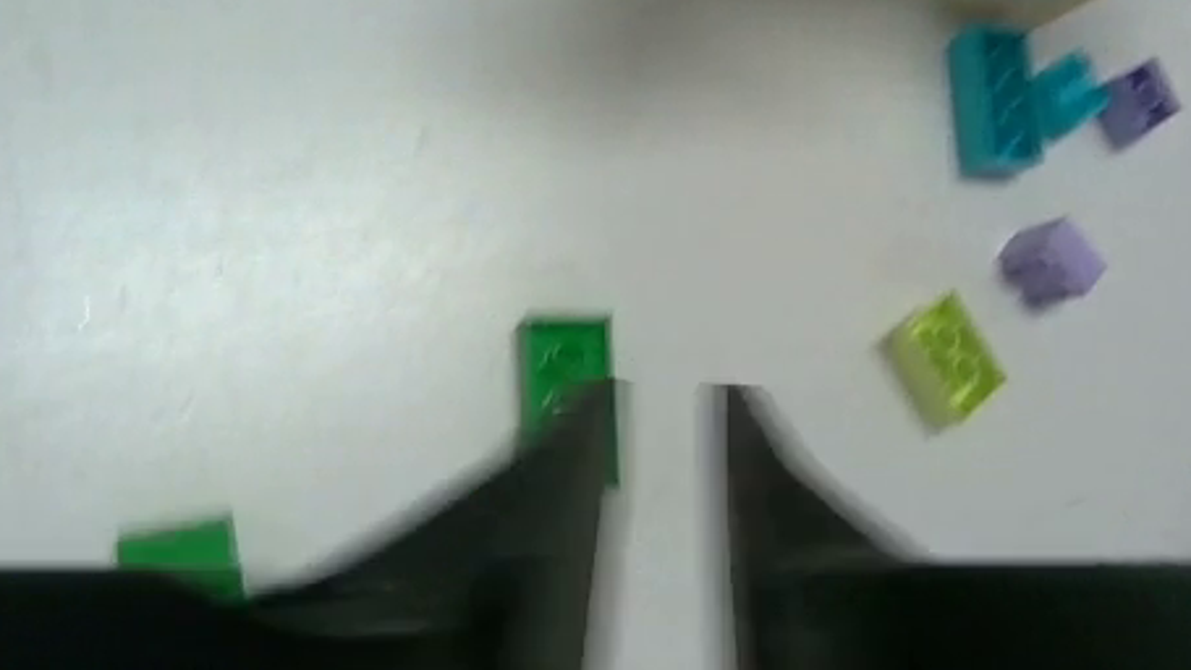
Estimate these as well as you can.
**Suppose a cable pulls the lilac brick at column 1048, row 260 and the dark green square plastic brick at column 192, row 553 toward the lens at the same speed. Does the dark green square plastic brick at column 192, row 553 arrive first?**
yes

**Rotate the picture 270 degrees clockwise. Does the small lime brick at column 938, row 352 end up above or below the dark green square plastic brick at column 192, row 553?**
above

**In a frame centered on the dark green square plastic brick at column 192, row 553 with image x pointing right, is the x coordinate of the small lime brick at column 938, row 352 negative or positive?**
positive

